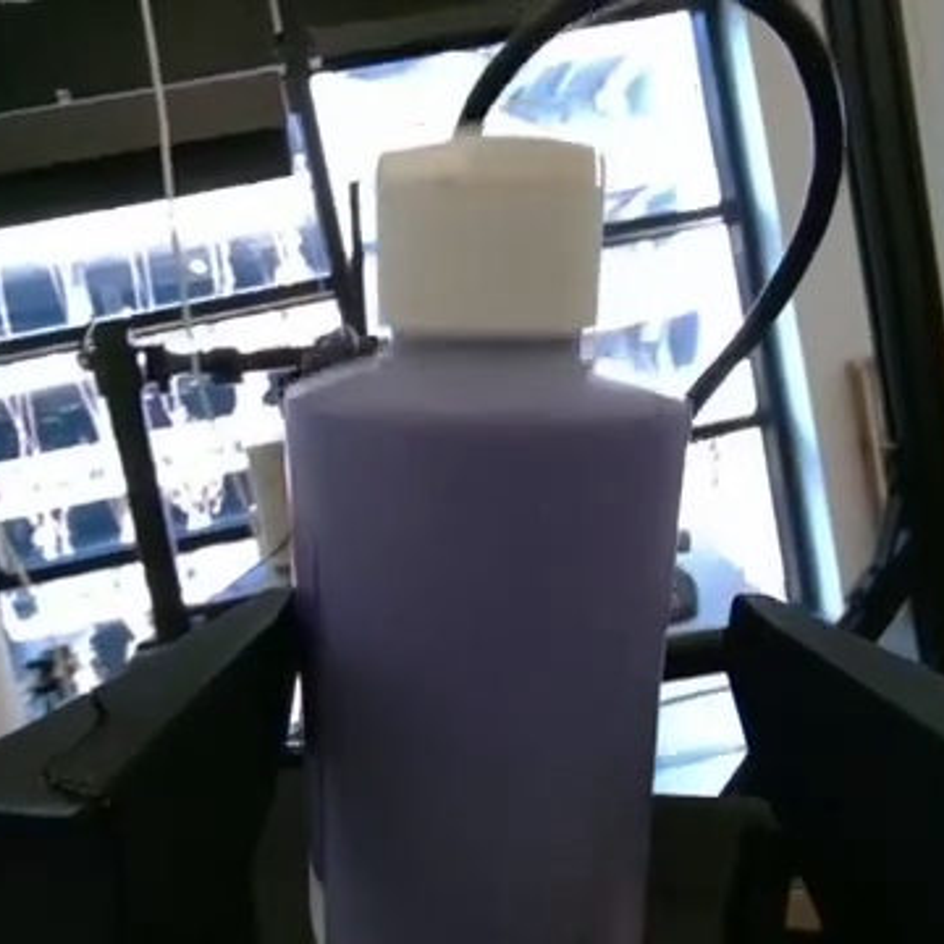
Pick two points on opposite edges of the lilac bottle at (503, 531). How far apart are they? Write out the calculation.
Physical span ~ 4.3 cm
Endpoints: (295, 531), (675, 531)
Span in the image = 675 - 295 = 380 px
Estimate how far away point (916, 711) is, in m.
0.072
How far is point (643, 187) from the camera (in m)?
3.240
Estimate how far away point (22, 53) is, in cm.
278.5
